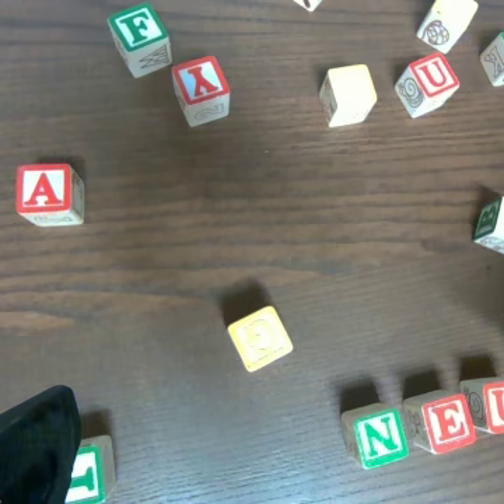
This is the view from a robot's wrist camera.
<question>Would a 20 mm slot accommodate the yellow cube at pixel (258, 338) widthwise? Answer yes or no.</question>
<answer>No</answer>
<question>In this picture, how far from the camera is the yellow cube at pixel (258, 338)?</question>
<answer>27.0 cm</answer>
